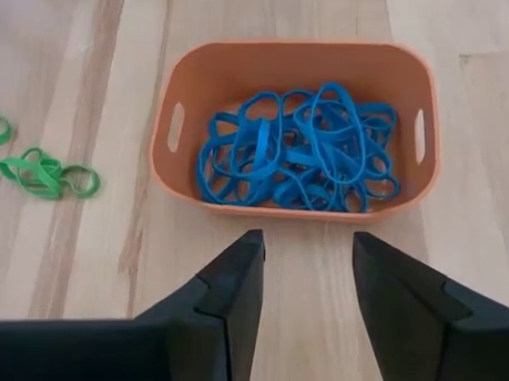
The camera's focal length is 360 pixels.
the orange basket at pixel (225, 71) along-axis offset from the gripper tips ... 15 centimetres
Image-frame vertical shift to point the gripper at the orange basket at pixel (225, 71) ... up
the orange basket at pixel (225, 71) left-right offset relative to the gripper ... left 5 centimetres
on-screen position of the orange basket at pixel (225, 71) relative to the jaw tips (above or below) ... above
